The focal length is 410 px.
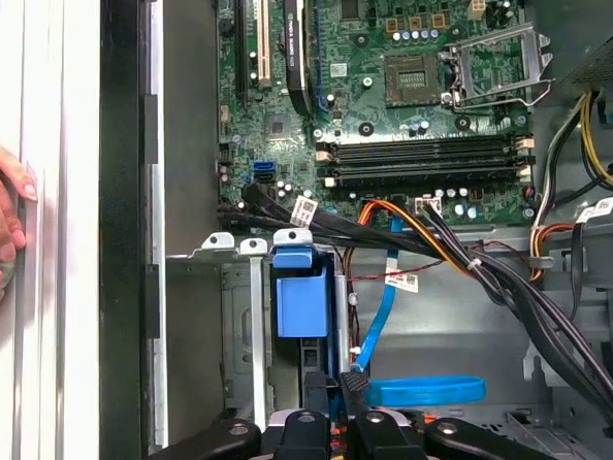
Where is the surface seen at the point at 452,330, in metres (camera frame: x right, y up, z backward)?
(0.116, -0.080, -0.324)

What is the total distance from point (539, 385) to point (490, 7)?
11.70 inches

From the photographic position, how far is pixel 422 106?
324mm

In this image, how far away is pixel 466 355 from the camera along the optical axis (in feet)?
1.053

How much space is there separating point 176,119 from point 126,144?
0.176ft

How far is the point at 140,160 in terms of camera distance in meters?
0.178

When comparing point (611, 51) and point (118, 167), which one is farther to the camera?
point (611, 51)

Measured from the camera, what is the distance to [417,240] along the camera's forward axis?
268 millimetres

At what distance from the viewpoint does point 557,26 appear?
0.281m

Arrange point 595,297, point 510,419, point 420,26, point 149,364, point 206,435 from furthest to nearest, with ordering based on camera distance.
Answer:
point 420,26
point 510,419
point 595,297
point 149,364
point 206,435

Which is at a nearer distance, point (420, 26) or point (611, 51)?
point (611, 51)

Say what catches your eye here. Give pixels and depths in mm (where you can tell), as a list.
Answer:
- looping blue flat cable (427, 390)
- ribbed aluminium table (42, 106): 380 mm

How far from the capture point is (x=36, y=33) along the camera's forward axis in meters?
0.387

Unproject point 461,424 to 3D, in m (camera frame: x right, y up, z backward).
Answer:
(0.042, -0.052, -0.109)

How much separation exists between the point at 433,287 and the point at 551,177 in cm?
12.1

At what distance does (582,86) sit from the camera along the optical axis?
28.8 centimetres

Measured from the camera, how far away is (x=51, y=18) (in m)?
0.386
